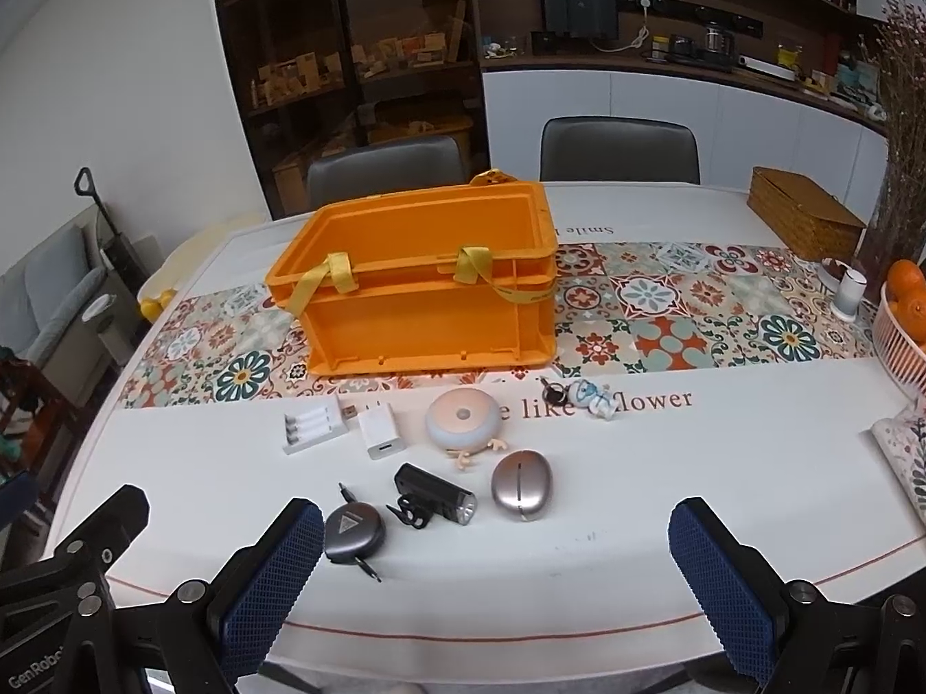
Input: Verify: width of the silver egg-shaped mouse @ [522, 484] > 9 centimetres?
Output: No.
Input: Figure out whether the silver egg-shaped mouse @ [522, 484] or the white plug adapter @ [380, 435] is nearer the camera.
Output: Looks like the silver egg-shaped mouse.
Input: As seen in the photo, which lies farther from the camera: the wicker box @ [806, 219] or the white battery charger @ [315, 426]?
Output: Farther: the wicker box
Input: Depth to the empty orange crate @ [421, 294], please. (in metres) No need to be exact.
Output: It's roughly 0.40 metres from the lens.
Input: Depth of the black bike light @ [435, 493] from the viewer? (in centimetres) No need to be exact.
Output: 34 centimetres from the camera.
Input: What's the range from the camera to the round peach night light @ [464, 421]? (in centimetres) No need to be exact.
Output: The camera is 38 centimetres from the round peach night light @ [464, 421].
